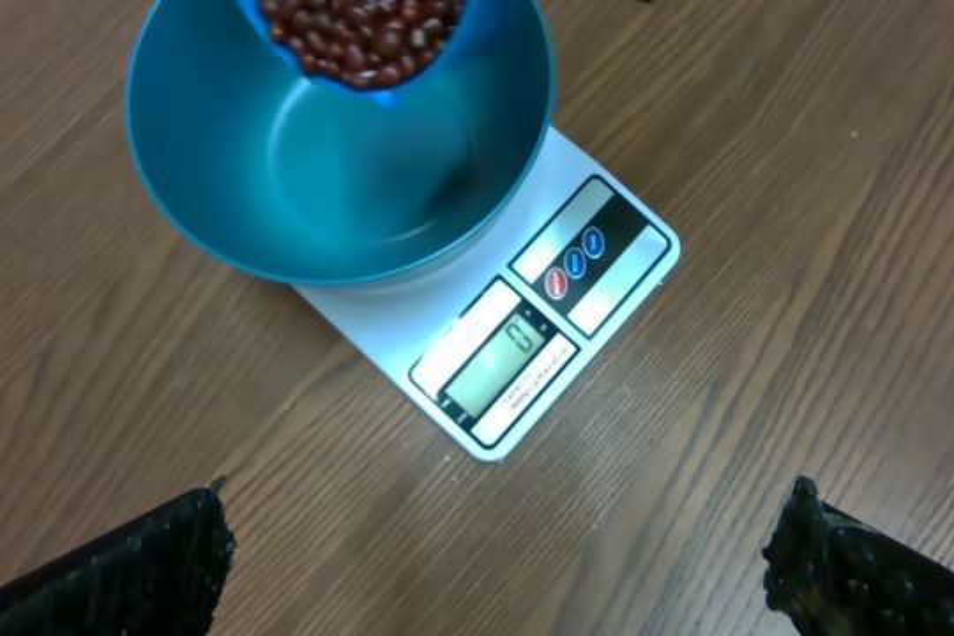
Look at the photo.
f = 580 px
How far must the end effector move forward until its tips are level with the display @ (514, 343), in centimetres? roughly 17.9cm
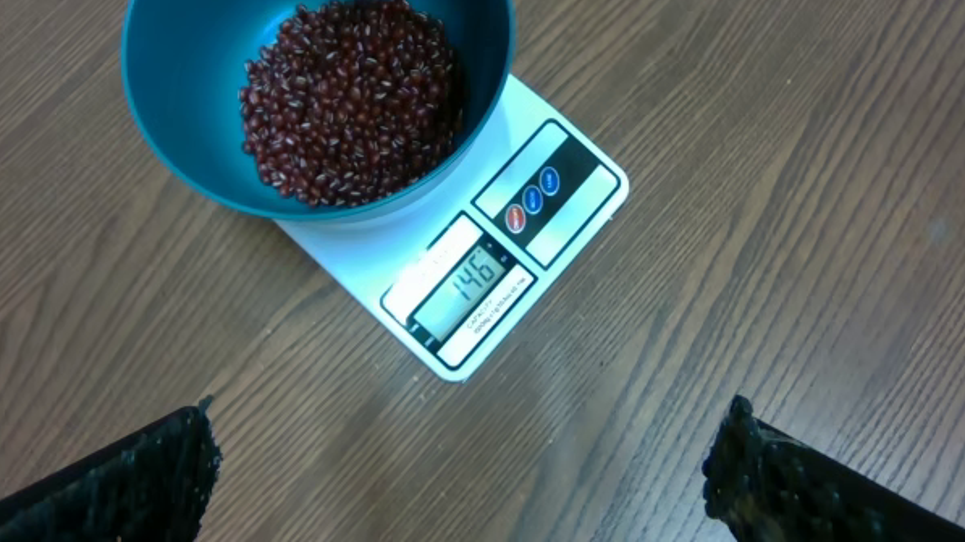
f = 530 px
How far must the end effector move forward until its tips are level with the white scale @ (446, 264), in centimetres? roughly 18.0cm
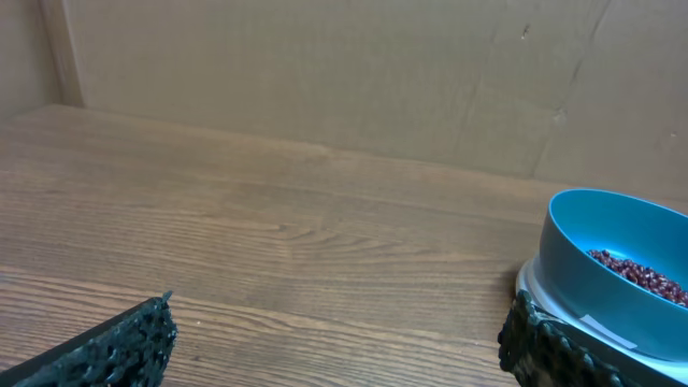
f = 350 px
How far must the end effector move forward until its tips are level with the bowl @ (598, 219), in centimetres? roughly 23.9cm
